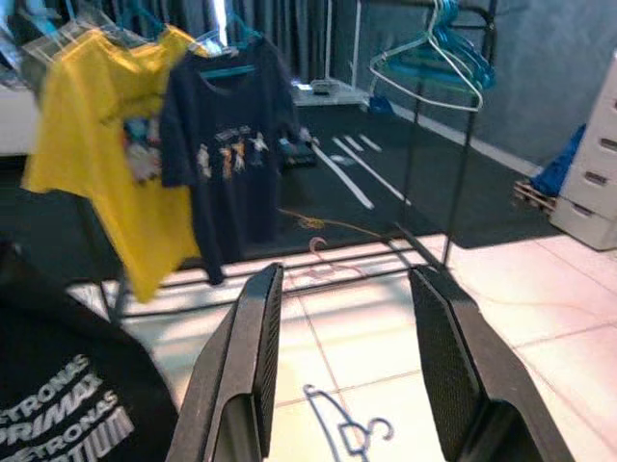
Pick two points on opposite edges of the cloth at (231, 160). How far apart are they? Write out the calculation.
Physical size ≈ 45.9 cm
Edges: (212, 57), (247, 243)
Size in the image = √((247 - 212)² + (243 - 57)²) = 189 px
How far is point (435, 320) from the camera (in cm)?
8.9
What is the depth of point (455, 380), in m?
0.08
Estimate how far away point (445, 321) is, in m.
0.08
